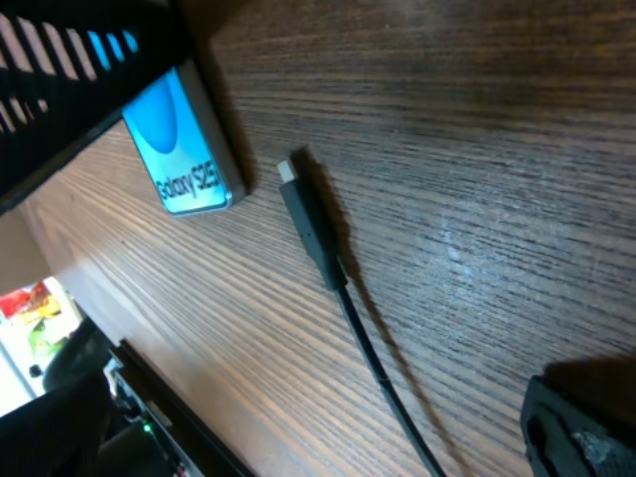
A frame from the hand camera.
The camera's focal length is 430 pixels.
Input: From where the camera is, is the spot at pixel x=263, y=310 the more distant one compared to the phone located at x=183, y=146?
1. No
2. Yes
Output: 2
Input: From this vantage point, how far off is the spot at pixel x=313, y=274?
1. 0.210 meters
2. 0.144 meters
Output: 2
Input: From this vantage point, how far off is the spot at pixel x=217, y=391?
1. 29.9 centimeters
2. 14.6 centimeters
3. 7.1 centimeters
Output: 1
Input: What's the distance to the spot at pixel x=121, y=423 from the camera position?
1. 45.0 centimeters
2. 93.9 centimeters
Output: 1
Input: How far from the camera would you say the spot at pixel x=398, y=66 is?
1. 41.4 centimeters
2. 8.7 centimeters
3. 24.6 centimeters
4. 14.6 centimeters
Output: 2
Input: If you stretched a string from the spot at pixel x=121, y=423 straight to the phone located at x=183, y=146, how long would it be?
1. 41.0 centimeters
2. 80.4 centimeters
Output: 1
